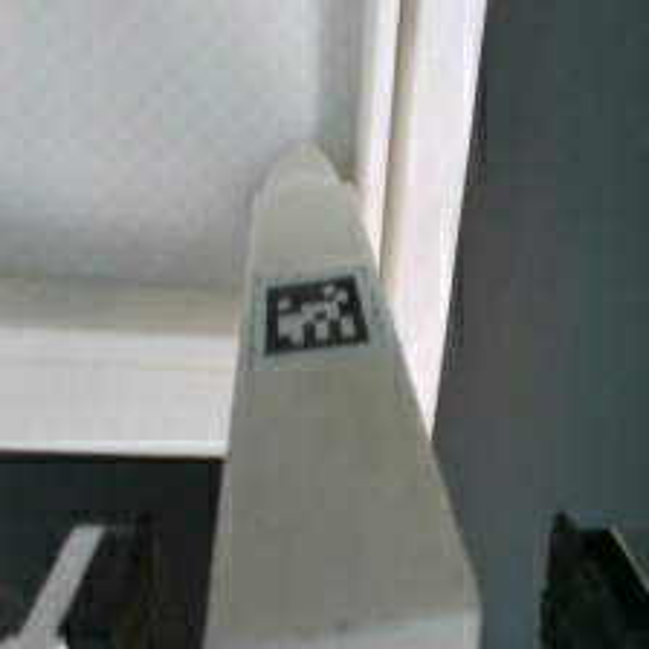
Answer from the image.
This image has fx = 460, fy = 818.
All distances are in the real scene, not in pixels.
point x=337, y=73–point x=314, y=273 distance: 69 millimetres.
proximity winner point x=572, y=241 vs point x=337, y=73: Point x=337, y=73.
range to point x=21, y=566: 207 millimetres.
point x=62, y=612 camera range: 67 millimetres.
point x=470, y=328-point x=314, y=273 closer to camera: Point x=314, y=273.
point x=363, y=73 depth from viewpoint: 161 millimetres.
